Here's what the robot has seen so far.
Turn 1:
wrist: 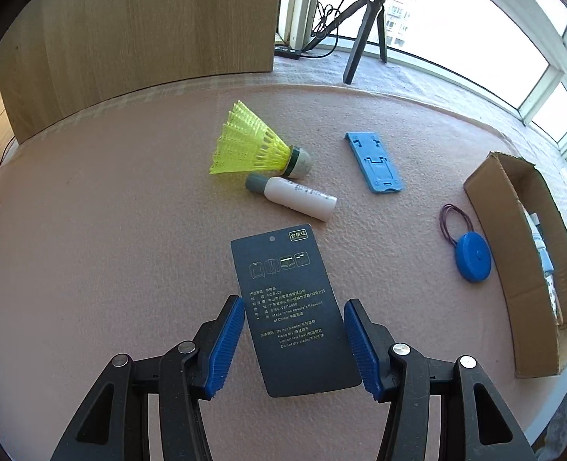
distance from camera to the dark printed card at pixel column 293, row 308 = 12.1 cm
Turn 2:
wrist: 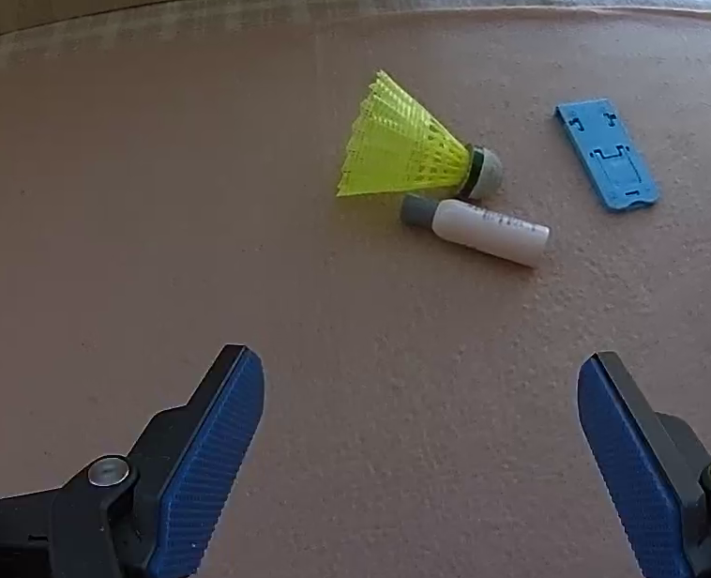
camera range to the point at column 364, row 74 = 33.8 cm
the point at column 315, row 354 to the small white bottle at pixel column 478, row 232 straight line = 9.4 cm
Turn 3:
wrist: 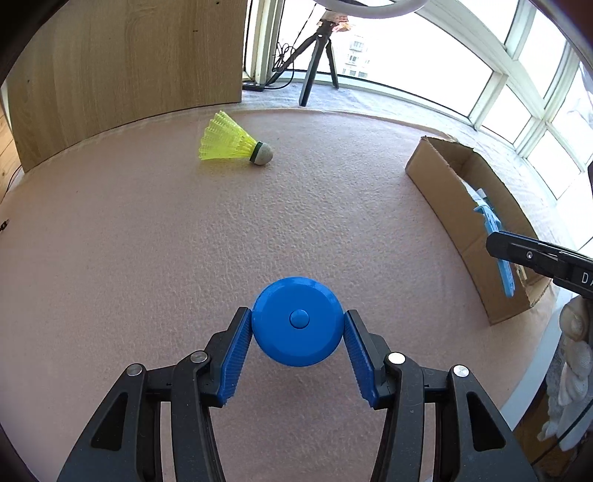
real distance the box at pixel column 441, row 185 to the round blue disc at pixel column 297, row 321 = 25.1 cm
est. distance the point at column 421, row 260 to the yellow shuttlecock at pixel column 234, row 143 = 23.6 cm
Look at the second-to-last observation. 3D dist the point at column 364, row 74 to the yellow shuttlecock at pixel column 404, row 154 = 10.8 cm
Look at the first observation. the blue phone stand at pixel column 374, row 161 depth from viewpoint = 21.6 cm
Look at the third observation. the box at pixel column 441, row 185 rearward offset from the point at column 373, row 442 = 11.4 cm
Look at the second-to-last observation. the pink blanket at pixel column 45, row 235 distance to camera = 28.8 cm
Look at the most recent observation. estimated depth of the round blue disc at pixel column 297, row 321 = 11.2 cm
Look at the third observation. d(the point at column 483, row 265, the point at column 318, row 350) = 22.4 cm
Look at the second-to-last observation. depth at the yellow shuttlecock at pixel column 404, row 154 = 25.8 cm
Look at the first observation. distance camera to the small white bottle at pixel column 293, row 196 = 17.6 cm
